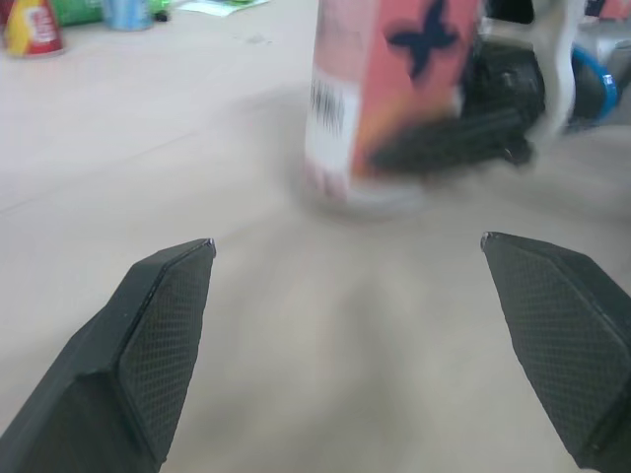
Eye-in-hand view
Please estimate how far the spot at pixel column 573, row 420 lies from the spot at pixel column 508, row 146. Measure in cm. 14.1
Quick one: depth of the spot at pixel column 347, row 184? Measure in cm. 19.1
Is the spot at pixel column 132, row 311 at a shallower depth than the spot at pixel column 400, row 118? yes
So how far is the spot at pixel column 400, row 118 from the spot at pixel column 349, row 35? Measure in cm. 4.2
